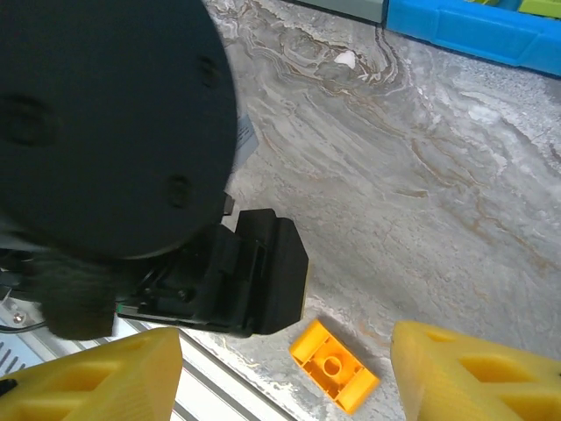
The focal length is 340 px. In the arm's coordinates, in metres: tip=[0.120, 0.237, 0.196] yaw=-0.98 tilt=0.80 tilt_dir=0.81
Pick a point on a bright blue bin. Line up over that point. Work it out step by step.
Bright blue bin: pixel (505, 35)
Where the gripper would land: (335, 333)
Error right in the image ≈ 0.143 m
Error up in the image ≈ 0.208 m
Image right, in the arm's axes = (cos(yaw), sin(yaw)) = (cos(-0.98), sin(-0.98)) = (0.557, -0.830)
Image up, in the arm's axes = (-sin(yaw), cos(yaw)) = (0.830, 0.557)
Move = error right × image right + error up × image up = 0.143 × (0.557, -0.830) + 0.208 × (0.830, 0.557) = (0.252, -0.003) m
Target = tip + move = (0.120, 0.237) + (0.252, -0.003) = (0.372, 0.234) m
Distance to move = √(0.252² + (-0.003)²) = 0.252 m
Lined up before moving (within 0.02 m)? 0.252 ≥ 0.02, so no
